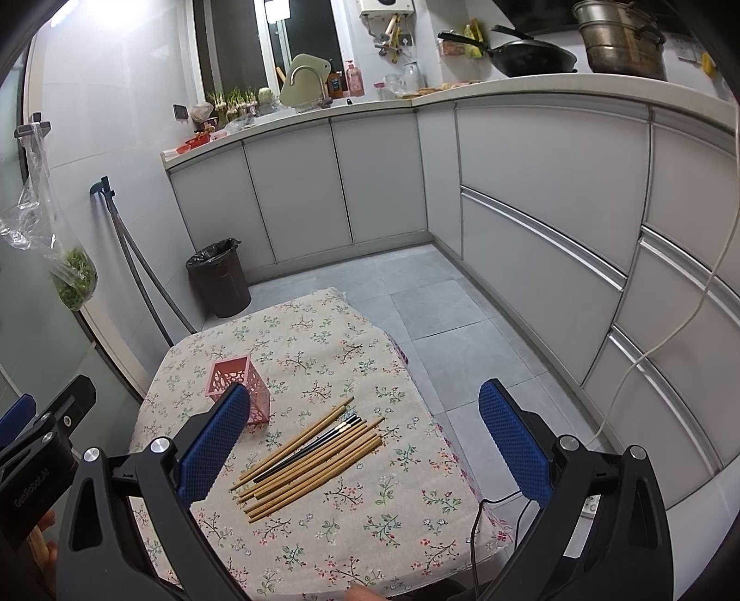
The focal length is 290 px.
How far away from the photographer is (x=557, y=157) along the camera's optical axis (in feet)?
1.524

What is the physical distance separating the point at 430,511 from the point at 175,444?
1.142 feet

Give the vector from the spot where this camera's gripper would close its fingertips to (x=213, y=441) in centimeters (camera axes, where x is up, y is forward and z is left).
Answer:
(-1.0, -5.0, 5.3)

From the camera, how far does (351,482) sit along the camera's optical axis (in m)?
0.347

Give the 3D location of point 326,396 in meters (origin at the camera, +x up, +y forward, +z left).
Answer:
(-0.163, 0.485, 0.069)

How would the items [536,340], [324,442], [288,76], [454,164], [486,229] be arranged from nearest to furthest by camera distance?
[324,442] < [536,340] < [486,229] < [454,164] < [288,76]

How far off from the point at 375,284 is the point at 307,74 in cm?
125.5

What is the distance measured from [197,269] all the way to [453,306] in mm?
1084

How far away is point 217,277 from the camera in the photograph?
44.26 inches

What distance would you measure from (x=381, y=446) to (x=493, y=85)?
865 mm

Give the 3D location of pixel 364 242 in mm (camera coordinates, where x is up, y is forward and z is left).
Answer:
(324, 1456, 2)

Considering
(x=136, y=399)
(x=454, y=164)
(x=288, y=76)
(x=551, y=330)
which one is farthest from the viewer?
(x=288, y=76)

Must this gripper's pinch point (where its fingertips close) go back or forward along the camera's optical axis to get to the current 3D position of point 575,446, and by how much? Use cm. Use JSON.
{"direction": "back", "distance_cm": 6.9}

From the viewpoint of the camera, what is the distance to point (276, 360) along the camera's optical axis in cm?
56.6

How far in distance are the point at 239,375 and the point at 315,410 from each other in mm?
151

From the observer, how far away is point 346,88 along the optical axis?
1.439 metres

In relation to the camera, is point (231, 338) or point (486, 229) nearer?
point (231, 338)

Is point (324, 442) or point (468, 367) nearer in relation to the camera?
point (324, 442)

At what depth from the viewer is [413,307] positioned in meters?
1.098

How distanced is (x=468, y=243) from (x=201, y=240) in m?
1.260

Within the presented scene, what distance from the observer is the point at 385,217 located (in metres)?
1.396

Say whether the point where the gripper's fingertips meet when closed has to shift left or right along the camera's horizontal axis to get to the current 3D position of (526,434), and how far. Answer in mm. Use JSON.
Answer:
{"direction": "right", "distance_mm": 51}

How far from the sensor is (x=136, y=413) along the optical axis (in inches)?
20.46

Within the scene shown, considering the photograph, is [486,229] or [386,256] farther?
[386,256]

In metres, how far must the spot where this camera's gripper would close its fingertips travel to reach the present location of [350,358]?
0.430

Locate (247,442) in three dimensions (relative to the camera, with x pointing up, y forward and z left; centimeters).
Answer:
(-23.6, 42.0, 20.2)

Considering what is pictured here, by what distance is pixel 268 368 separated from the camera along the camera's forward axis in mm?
550
